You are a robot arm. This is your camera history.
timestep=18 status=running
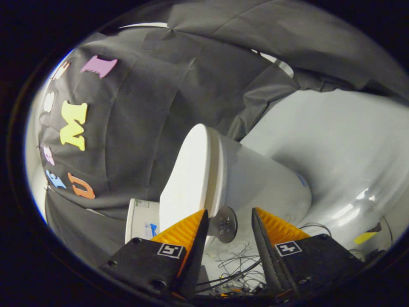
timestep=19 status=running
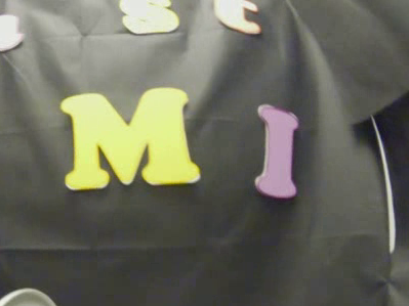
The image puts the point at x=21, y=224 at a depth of 85.6 cm.
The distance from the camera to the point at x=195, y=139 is 102.3 cm.
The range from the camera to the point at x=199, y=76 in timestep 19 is 108.0 cm.
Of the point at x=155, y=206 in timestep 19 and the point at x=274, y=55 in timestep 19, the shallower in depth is the point at x=155, y=206 in timestep 19.
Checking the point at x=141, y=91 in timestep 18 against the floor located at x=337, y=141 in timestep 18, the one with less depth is the floor located at x=337, y=141 in timestep 18.
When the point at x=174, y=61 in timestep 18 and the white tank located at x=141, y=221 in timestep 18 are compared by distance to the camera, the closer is the white tank located at x=141, y=221 in timestep 18.
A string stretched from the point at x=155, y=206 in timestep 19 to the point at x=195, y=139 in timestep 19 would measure 26.4 cm.
